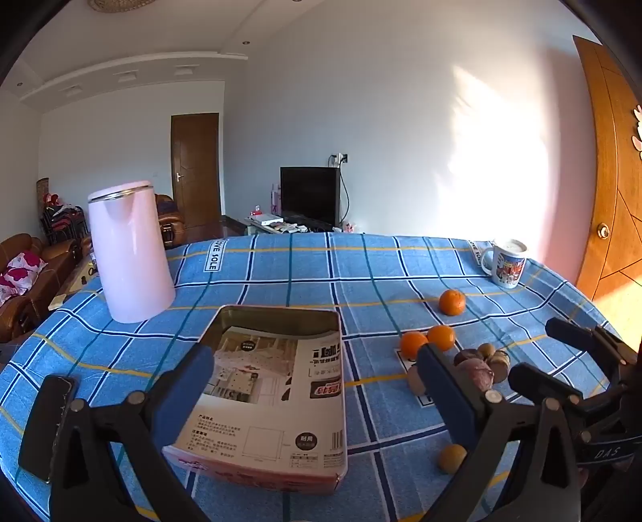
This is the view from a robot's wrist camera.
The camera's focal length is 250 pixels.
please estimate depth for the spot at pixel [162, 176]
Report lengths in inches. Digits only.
129.1
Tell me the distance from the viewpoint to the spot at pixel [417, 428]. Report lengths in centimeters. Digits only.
18.4
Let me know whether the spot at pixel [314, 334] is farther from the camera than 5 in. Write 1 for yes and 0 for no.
1
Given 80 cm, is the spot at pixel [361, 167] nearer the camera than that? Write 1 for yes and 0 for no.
0
